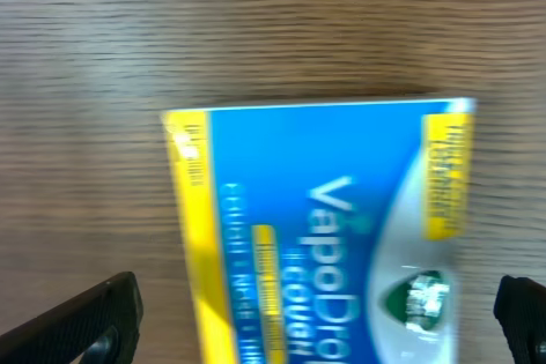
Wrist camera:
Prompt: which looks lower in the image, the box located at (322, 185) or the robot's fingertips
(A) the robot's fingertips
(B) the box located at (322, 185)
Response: (A)

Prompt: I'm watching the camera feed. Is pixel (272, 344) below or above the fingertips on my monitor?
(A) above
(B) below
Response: (B)

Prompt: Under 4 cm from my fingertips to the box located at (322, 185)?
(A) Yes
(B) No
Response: (A)

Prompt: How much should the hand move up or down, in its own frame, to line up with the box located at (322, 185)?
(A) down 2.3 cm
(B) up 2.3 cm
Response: (B)

